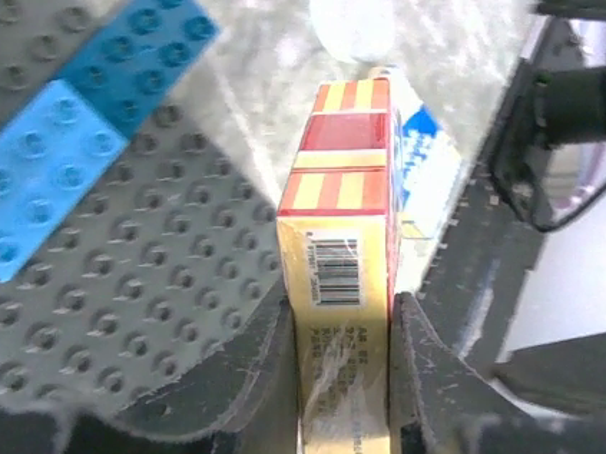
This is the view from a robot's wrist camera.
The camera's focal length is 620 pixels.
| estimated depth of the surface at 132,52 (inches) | 9.2 |
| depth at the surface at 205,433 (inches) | 2.6 |
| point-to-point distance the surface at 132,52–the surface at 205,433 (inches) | 7.7 |
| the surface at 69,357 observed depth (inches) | 9.2 |
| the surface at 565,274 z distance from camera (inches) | 22.3 |
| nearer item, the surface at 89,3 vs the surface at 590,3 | surface at 590,3 |
